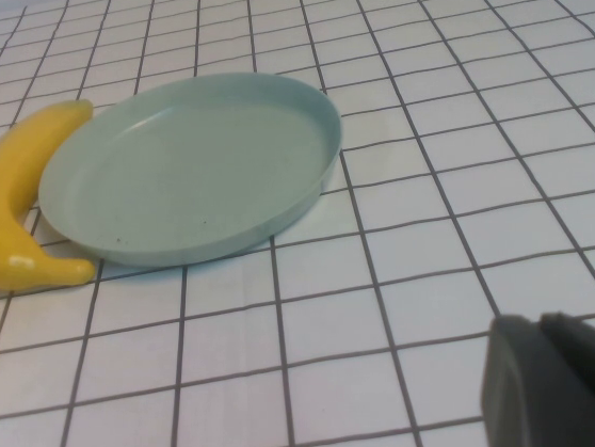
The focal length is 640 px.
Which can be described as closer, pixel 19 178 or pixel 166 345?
pixel 166 345

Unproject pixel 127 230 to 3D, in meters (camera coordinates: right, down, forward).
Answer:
(-0.100, 0.004, 0.379)

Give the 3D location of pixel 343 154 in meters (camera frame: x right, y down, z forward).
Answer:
(0.030, -0.044, 0.414)

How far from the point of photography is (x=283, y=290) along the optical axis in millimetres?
326

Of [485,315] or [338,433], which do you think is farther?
[485,315]

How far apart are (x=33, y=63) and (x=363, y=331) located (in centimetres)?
46.0

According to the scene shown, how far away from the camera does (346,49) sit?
0.529m

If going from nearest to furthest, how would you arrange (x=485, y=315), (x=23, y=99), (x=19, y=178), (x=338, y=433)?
(x=338, y=433), (x=485, y=315), (x=19, y=178), (x=23, y=99)

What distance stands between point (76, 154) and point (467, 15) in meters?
0.332

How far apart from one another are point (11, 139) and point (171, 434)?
251 mm

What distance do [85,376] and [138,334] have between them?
0.031m

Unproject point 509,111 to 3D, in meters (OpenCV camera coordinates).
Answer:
(0.136, -0.072, 0.423)

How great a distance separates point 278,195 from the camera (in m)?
0.384

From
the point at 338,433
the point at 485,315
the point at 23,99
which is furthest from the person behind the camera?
the point at 23,99

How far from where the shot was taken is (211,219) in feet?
1.232

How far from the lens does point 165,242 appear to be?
0.365m

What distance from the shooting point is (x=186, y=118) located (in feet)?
1.554

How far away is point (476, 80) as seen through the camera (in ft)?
1.510

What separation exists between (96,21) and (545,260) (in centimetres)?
52.8

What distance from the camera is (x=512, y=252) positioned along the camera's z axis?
0.324 meters

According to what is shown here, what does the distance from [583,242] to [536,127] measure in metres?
0.107

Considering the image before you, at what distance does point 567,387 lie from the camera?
0.291ft

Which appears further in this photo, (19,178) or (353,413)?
(19,178)
